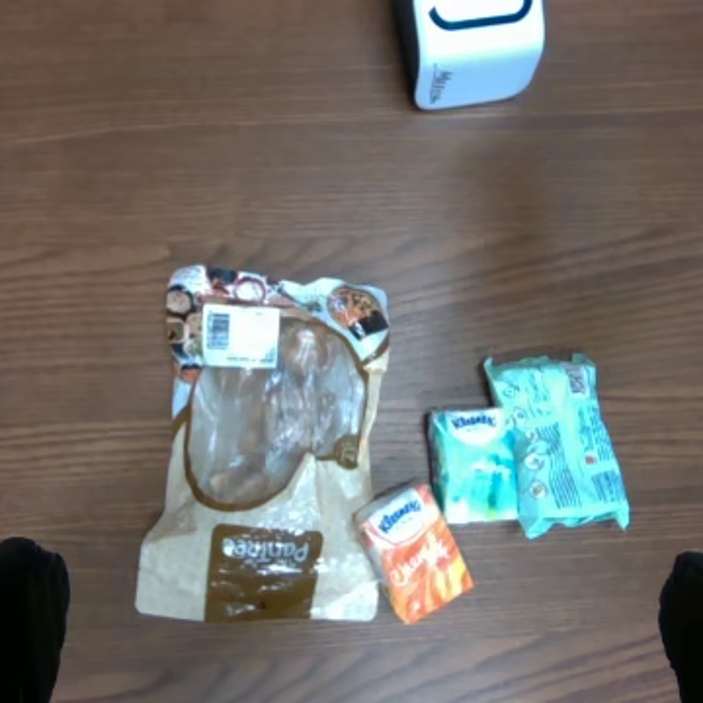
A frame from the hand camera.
The barcode label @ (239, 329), compared to the white barcode scanner, appears on the left side in the image.
The barcode label is the target; the vertical direction the white barcode scanner needs to travel in the image is down.
